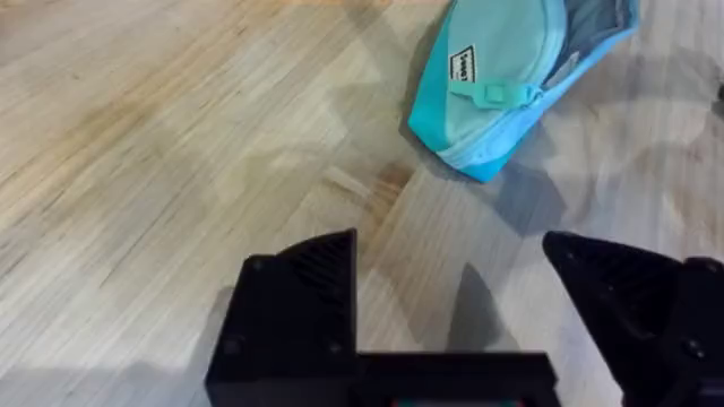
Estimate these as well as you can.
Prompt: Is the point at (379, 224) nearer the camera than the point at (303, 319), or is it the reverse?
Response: point at (303, 319)

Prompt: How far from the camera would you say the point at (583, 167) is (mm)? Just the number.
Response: 350

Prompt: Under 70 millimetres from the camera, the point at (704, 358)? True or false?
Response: false

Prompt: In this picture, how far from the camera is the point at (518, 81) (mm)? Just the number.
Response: 232

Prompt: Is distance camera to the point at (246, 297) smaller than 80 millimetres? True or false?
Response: false

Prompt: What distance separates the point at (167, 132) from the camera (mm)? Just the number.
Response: 223

